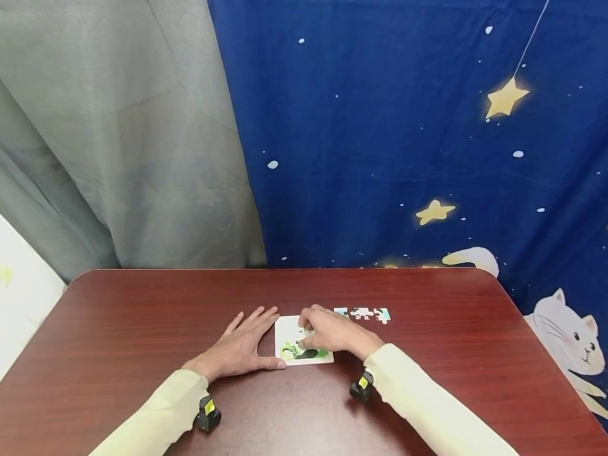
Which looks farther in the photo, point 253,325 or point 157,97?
point 253,325

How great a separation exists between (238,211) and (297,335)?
29.5cm

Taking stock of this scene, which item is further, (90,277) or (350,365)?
(90,277)

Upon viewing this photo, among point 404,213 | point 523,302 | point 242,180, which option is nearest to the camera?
point 242,180

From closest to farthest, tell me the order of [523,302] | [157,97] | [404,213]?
[157,97], [404,213], [523,302]

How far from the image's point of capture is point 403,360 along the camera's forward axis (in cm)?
43.1

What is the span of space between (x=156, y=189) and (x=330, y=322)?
41.7 cm

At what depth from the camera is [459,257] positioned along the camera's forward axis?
0.746m

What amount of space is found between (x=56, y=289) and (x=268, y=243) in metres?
0.465

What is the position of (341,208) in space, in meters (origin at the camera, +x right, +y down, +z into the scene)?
(0.075, -0.043, 0.587)

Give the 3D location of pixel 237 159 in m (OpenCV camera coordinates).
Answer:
(-0.113, -0.128, 0.511)

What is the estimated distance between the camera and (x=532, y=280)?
2.136 ft

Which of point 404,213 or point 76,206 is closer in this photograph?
point 404,213

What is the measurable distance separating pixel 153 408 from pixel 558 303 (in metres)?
0.705

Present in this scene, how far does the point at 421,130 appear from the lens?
0.459m

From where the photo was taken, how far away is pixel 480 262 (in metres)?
0.762

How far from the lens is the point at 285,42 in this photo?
37.9cm

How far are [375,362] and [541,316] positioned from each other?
0.411 m

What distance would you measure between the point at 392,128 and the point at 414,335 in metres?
0.448

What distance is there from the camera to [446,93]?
1.382 feet

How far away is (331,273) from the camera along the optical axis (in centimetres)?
73.2

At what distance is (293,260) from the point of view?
0.713 metres

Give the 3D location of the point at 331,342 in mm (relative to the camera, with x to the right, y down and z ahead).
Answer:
(46, 207, 486)
